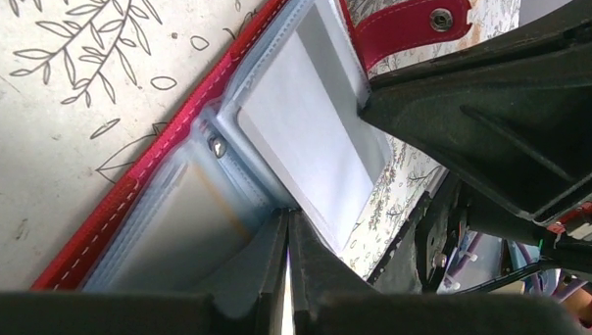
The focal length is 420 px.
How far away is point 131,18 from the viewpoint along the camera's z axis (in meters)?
0.094

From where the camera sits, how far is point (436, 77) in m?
0.157

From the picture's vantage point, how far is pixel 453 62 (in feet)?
0.514

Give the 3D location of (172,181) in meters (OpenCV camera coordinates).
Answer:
(-0.032, 0.004, 0.107)

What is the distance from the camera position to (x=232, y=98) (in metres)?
0.111

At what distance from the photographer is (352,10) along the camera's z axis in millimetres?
172

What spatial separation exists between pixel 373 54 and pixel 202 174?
95 mm

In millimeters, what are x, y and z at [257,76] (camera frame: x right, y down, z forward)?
(-11, -25, 116)

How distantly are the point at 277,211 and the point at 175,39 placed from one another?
6.2 centimetres

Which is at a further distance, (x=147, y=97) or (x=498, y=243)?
(x=498, y=243)

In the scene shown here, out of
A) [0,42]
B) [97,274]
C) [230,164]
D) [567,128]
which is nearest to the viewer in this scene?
[0,42]

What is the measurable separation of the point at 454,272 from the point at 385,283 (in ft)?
0.468

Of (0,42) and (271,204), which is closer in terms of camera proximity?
(0,42)

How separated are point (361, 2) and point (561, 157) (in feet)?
0.325

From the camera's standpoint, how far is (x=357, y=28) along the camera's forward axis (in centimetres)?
16.9

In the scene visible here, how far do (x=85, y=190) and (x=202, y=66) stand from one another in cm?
4.4

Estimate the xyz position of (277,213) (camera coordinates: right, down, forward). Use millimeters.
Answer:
(-6, 15, 137)

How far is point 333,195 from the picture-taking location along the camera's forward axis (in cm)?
16.0

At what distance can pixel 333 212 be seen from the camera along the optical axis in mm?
162

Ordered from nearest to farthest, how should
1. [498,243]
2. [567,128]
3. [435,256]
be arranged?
[567,128]
[435,256]
[498,243]

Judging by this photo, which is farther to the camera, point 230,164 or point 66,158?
point 230,164

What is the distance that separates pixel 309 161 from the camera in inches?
5.58

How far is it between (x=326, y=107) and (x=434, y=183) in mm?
194
